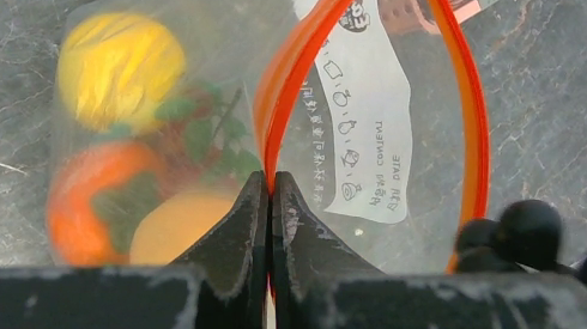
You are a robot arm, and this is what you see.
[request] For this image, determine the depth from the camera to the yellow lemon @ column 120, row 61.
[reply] 27.2 cm.
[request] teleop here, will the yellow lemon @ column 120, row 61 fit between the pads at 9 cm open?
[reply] yep
